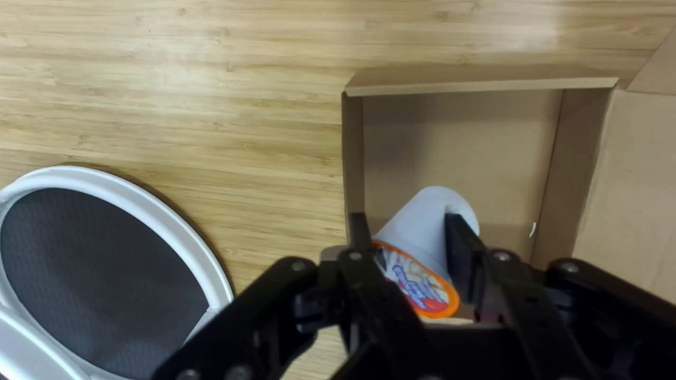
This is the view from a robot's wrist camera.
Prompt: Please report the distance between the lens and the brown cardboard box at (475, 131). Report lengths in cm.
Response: 30.0cm.

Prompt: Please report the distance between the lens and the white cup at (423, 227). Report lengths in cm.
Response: 17.1cm.

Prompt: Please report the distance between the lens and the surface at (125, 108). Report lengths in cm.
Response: 35.5cm.

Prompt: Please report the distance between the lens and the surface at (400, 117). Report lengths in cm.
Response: 30.8cm.

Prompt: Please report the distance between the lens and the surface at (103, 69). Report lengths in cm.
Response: 34.3cm.

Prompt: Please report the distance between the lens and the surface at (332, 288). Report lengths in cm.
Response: 11.8cm.

